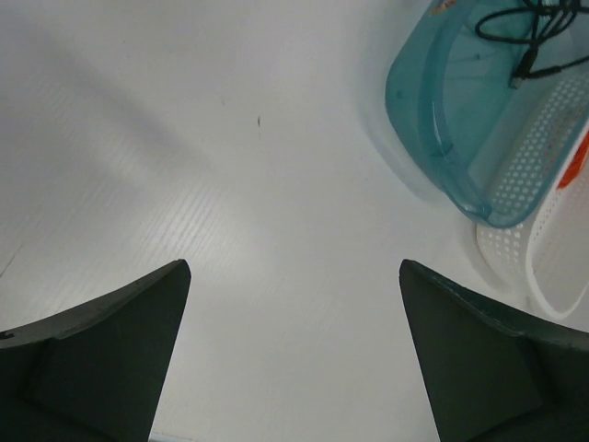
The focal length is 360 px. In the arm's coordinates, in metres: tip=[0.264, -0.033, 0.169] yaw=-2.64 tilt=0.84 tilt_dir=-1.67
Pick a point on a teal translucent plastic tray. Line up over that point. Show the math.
Teal translucent plastic tray: at (465, 126)
Where the gripper would land: (185, 209)
Gap right in the image: about 0.348 m
Gap up in the image: about 0.071 m
Image right, in the arm's axes = (cos(yaw), sin(yaw)) = (cos(-2.64), sin(-2.64)) = (-0.877, -0.481)
Image up, in the arm's axes = (-sin(yaw), cos(yaw)) = (0.481, -0.877)
Move = gap right * image right + gap up * image up = 0.348 * (-0.877, -0.481) + 0.071 * (0.481, -0.877) = (-0.271, -0.230) m
Goal = tip + move = (0.264, -0.033) + (-0.271, -0.230) = (-0.007, -0.263) m
Length of the move = sqrt((-0.271)^2 + (-0.230)^2) = 0.355 m
Lined up before the move (within 0.02 m)? 0.355 >= 0.02, so no
